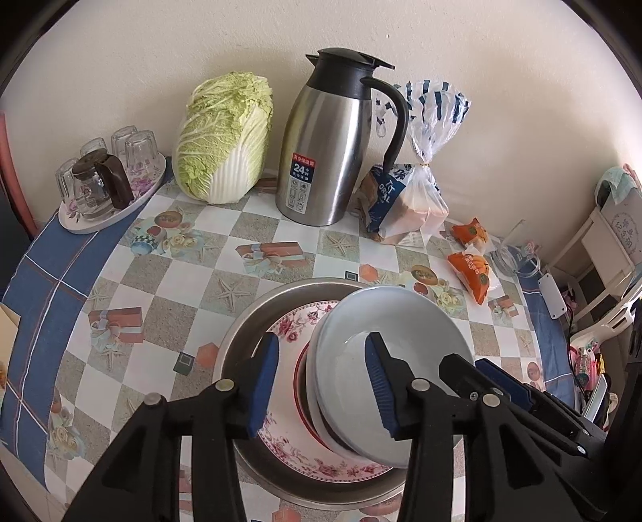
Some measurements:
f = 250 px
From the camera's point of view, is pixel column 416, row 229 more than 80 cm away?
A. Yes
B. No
B
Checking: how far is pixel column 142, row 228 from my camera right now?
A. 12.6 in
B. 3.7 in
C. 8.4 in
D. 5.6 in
A
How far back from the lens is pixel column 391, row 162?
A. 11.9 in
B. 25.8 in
A
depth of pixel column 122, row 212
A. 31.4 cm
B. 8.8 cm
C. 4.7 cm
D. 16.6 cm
A
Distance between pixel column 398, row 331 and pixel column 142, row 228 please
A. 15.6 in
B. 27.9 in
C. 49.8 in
A
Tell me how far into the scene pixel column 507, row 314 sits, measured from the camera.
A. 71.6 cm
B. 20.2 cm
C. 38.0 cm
C
